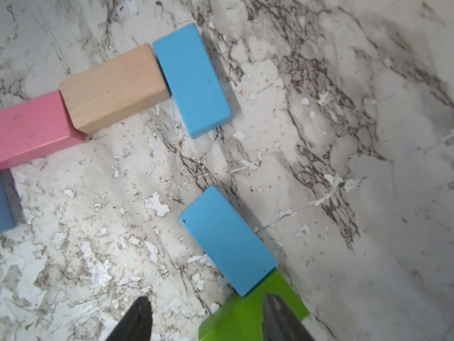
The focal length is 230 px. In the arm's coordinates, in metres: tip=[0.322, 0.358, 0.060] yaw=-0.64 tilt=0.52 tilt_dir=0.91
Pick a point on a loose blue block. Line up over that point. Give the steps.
Loose blue block: at (227, 240)
Spot straight below the gripper: (202, 271)
Offset right in the image ≈ 0.015 m
Offset up in the image ≈ 0.021 m
Image right, in the arm's axes = (cos(yaw), sin(yaw)) = (cos(-0.64), sin(-0.64)) = (0.802, -0.597)
Image up, in the arm's axes = (-sin(yaw), cos(yaw)) = (0.597, 0.802)
Move = offset right · image right + offset up · image up = 0.015 · (0.802, -0.597) + 0.021 · (0.597, 0.802) = (0.025, 0.008) m
Target = tip + move = (0.322, 0.358) + (0.025, 0.008) = (0.347, 0.366) m
Length of the move = √(0.025² + 0.008²) = 0.026 m
Lined up before the move (within 0.02 m)? 0.026 ≥ 0.02, so no
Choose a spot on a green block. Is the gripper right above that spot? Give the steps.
Green block: at (237, 335)
Spot straight below the gripper: (202, 271)
Offset right in the image ≈ 0.021 m
Offset up in the image ≈ -0.029 m
Image right, in the arm's axes = (cos(yaw), sin(yaw)) = (cos(-0.64), sin(-0.64)) = (0.802, -0.597)
Image up, in the arm's axes = (-sin(yaw), cos(yaw)) = (0.597, 0.802)
Move = offset right · image right + offset up · image up = 0.021 · (0.802, -0.597) + (-0.029) · (0.597, 0.802) = (0.000, -0.036) m
Target = tip + move = (0.322, 0.358) + (0.000, -0.036) = (0.322, 0.322) m
Length of the move = √(0.000² + (-0.036)²) = 0.036 m
Lined up (within 0.02 m)? 0.036 ≥ 0.02, so no
